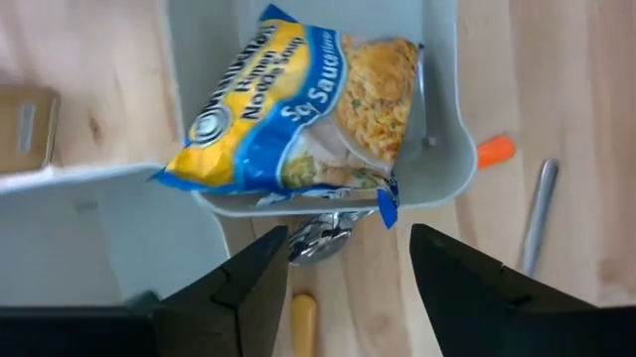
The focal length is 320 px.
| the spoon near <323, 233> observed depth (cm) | 22.2 |
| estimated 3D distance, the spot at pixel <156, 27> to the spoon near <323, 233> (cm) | 18.9 |
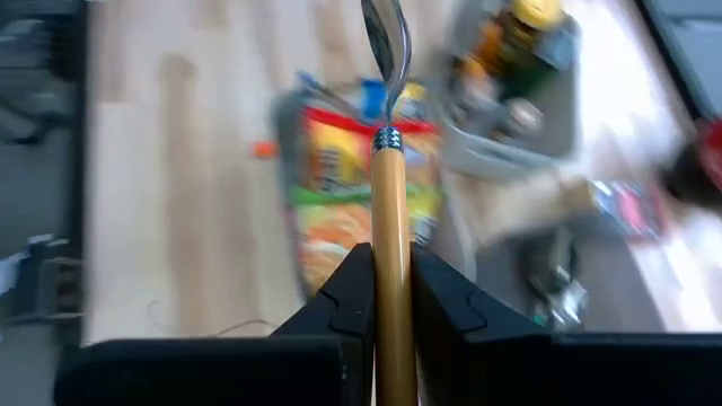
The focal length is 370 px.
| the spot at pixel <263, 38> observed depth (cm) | 41.9 |
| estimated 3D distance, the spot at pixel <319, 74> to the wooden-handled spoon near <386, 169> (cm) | 34.8 |
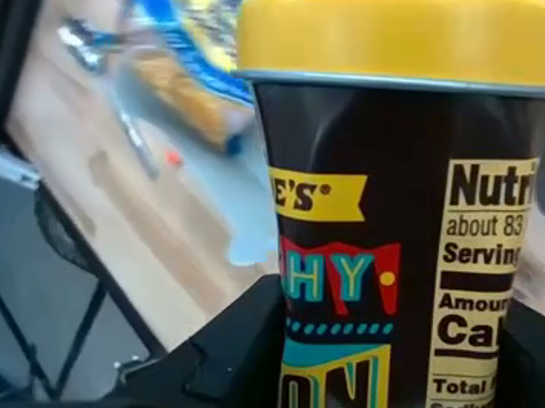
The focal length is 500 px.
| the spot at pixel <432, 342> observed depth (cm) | 6.4 |
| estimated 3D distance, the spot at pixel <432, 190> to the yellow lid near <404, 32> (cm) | 1.9 |
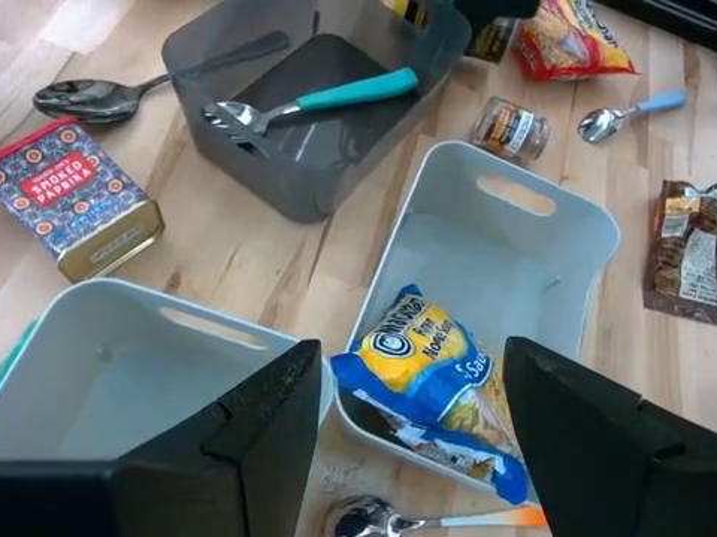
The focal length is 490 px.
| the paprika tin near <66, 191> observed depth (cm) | 28.6 |
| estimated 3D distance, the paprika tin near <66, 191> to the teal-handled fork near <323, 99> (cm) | 19.7 |
